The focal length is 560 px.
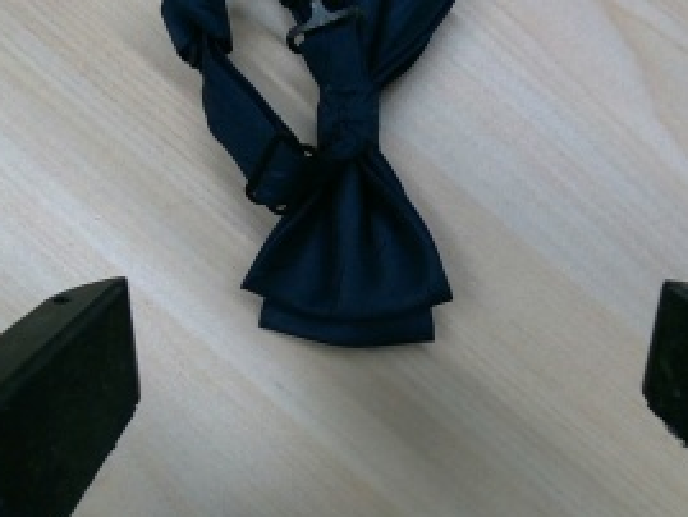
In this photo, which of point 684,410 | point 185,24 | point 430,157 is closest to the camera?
point 684,410

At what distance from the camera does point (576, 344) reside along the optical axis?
0.534 feet

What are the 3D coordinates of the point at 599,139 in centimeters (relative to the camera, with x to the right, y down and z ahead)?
(7.6, -3.5, 16.5)

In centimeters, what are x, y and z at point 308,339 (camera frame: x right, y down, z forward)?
(-1.0, 2.3, 16.0)

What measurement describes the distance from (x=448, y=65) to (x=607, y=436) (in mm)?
119

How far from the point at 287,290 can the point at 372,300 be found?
0.02m

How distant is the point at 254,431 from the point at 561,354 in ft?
0.30

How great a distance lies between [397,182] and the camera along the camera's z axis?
158 mm

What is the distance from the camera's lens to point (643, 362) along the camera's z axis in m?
0.16

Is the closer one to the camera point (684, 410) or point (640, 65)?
point (684, 410)

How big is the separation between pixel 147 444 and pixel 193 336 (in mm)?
34

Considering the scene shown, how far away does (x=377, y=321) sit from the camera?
15.7 cm

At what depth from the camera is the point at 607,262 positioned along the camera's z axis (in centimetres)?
16.3

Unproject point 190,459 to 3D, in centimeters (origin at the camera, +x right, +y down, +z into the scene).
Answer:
(-4.5, 5.9, 16.1)

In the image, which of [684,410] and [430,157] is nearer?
[684,410]

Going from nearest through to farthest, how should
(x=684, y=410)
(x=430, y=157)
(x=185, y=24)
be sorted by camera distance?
(x=684, y=410), (x=185, y=24), (x=430, y=157)

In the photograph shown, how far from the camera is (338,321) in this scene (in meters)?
0.16

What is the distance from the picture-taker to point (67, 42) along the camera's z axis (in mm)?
164

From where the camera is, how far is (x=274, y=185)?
14.2 centimetres

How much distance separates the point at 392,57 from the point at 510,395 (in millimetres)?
102

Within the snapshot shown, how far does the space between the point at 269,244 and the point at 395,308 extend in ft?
0.13

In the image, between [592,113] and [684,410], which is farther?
[592,113]

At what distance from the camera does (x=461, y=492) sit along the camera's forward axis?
0.16m
